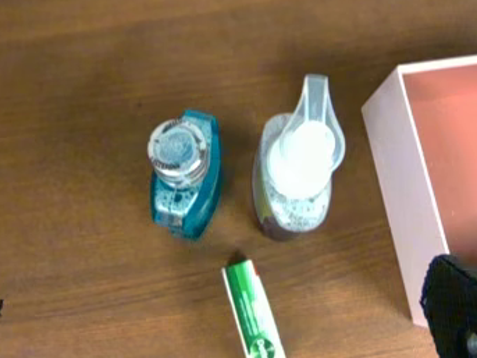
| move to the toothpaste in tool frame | Right 3 cm; down 20 cm; forward 14 cm |
